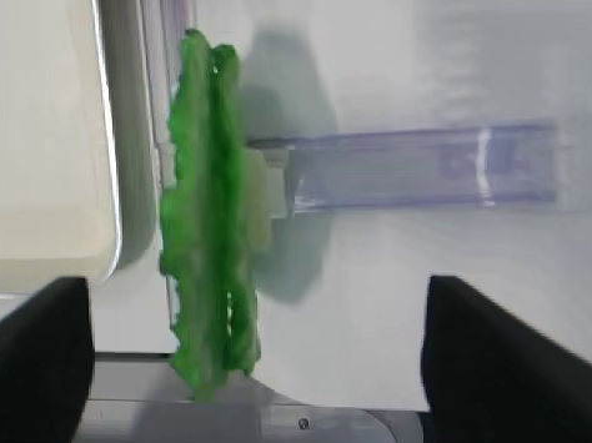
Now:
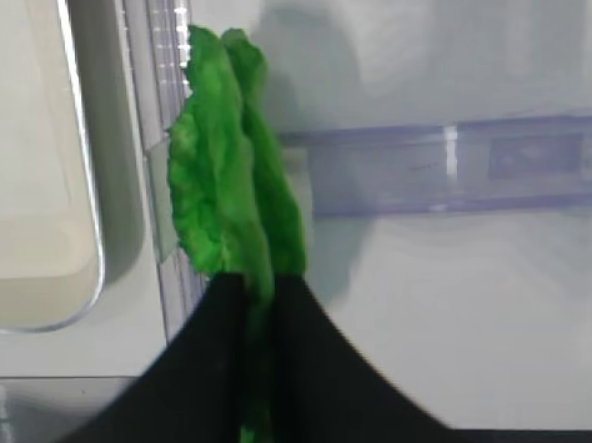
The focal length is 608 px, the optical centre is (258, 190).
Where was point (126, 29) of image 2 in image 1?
[146, 52]
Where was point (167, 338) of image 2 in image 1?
[171, 319]
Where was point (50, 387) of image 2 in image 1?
hidden
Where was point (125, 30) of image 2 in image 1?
[145, 53]
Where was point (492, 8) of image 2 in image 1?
[434, 38]
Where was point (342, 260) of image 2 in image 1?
[317, 248]
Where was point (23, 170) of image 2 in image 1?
[58, 164]
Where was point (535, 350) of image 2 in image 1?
hidden
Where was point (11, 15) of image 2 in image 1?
[59, 40]
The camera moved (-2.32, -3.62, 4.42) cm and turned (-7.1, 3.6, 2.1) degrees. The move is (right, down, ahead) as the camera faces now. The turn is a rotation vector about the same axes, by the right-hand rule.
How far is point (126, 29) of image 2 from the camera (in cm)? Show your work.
In image 1: (146, 52)
Lens distortion: small
Corrected for the turn = (146, 52) rotated by (7.1, -3.6, -2.1) degrees = (94, -27)
Parallax in y = -27 - 29 = -56 px
Pixels from centre = -27 - 190 = -217 px
Depth = (focal length × move down - pixels from centre × move ahead) / parallax = (608 × (-3.62) - (-217) × 4.42) / (-56) = (-2200.96 - (-959.14)) / (-56) = -1241.82 / (-56) = 22.2 cm
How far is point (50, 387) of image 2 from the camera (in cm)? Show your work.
In image 1: hidden, so can't triangulate
Depth ≈ 53.9 cm
